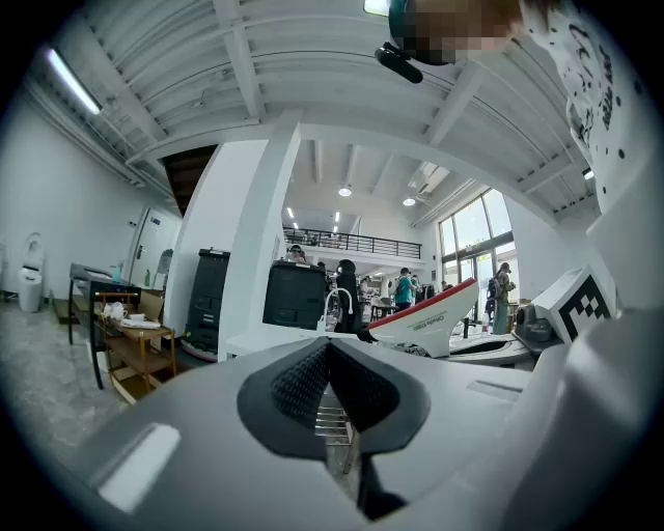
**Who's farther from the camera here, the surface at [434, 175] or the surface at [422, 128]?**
The surface at [434, 175].

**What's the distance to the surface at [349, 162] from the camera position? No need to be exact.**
18 feet.

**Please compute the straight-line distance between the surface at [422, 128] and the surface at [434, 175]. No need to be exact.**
16 feet.

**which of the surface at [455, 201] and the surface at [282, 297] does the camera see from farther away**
The surface at [455, 201].

